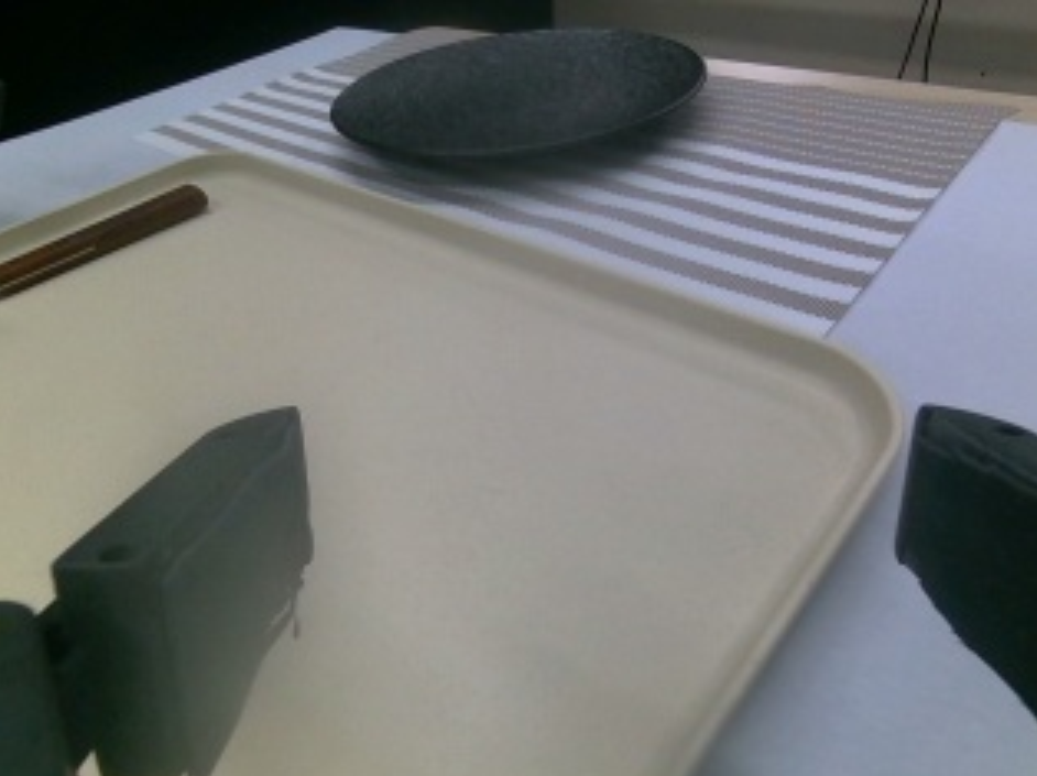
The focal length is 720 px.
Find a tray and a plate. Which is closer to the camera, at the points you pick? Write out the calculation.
Tray: pixel (599, 454), depth ≈ 19.9 cm
Plate: pixel (510, 94), depth ≈ 42.9 cm
Comparison: 19.9 < 42.9
Closer: tray
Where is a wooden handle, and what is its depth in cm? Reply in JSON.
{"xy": [170, 206], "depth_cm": 34.4}
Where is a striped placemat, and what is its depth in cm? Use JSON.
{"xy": [751, 206], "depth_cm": 30.5}
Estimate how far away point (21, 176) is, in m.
0.43
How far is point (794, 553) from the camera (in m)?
0.17
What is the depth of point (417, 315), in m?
0.26
